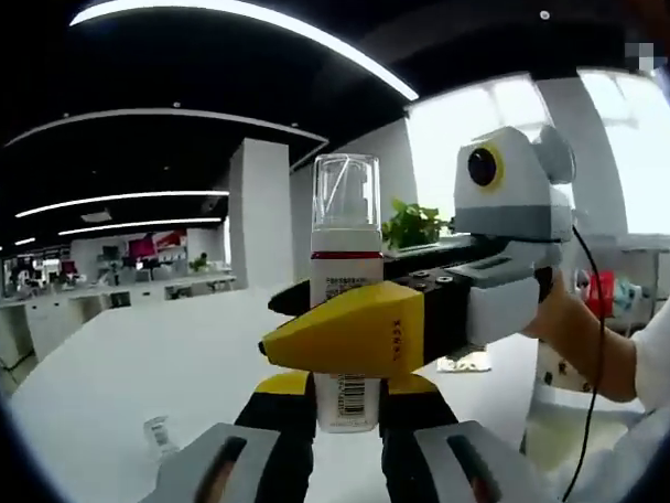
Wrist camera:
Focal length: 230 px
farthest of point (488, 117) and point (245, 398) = Point (488, 117)
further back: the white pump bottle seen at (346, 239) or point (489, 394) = Point (489, 394)
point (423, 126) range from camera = 2196 millimetres
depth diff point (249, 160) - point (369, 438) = 2620 millimetres
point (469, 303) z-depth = 64 millimetres
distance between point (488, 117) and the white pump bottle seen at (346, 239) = 2442 millimetres
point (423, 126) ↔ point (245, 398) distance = 2754 millimetres
